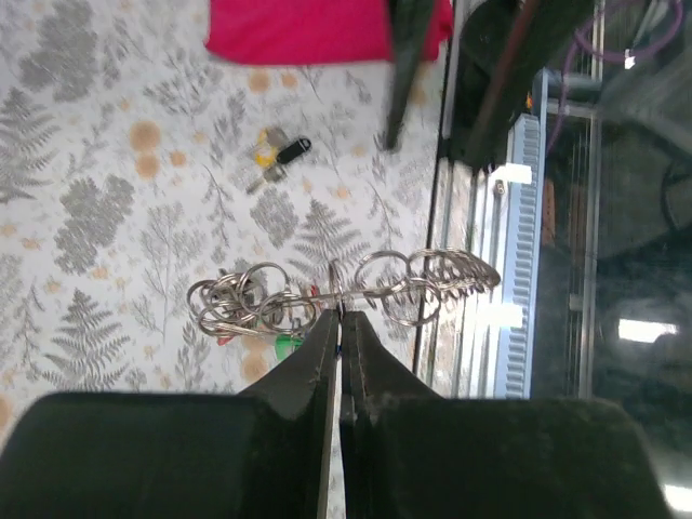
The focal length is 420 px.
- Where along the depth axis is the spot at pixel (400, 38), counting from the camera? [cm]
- 10.8 centimeters
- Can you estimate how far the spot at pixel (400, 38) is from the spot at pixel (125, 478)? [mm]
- 111 millimeters
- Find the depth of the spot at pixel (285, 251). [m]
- 0.500 meters
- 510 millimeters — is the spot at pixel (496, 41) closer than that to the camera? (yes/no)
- yes
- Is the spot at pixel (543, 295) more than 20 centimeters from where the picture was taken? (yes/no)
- yes
